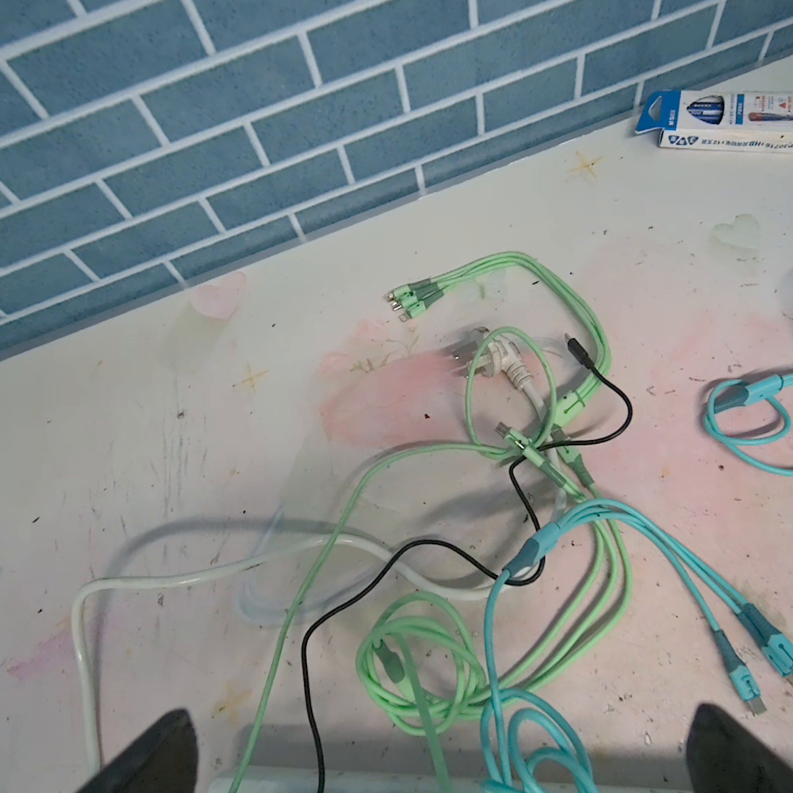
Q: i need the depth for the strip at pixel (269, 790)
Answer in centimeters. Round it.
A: About 28 cm
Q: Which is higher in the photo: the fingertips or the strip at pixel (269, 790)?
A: The fingertips
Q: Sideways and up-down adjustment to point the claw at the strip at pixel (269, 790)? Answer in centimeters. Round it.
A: 9 cm left, 20 cm down
